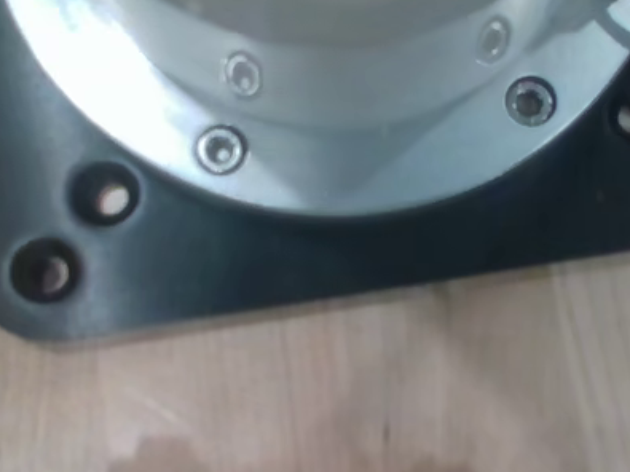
- measured depth of the black base plate at (335,255) (m): 0.174
- line length the wooden table at (335,405) to the black base plate at (335,255) (m): 0.027
- the wooden table at (335,405) distance from lens (m): 0.176
- the point at (37,114) range from camera (m): 0.179
- the point at (40,55) z-depth (m): 0.171
